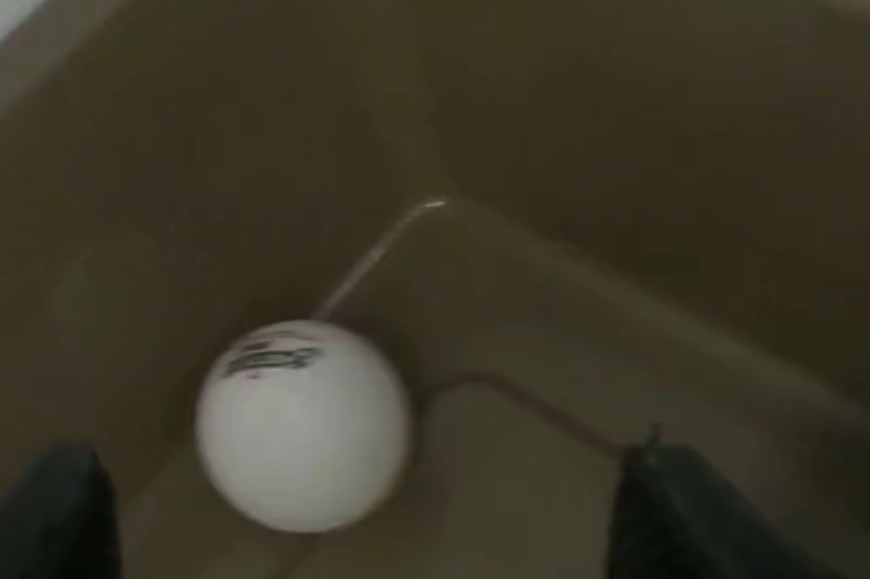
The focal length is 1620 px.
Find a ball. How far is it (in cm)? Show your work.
Pixel: (304, 416)
Edges: (196, 426), (410, 426)
Size in pixels = 410 - 196 = 214 px
Real size ≈ 4.1 cm
Distance = focal length × real size / size in pixels = 1620 × 4.1 / 214 = 31.0 cm
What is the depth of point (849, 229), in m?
0.27
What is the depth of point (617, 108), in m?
0.29
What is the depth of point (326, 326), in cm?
31.0
